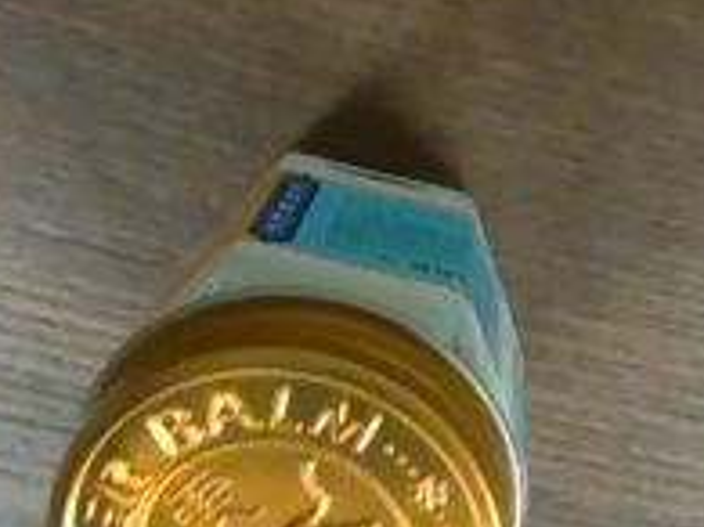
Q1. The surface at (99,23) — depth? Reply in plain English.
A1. Looking through the camera, the surface at (99,23) is about 5.6 inches away.

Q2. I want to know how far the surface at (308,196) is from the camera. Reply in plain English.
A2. From the viewpoint of this photo, the surface at (308,196) is 5.2 inches away.

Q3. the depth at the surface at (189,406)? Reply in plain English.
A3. Relative to the camera, the surface at (189,406) sits at a depth of 3.9 inches.

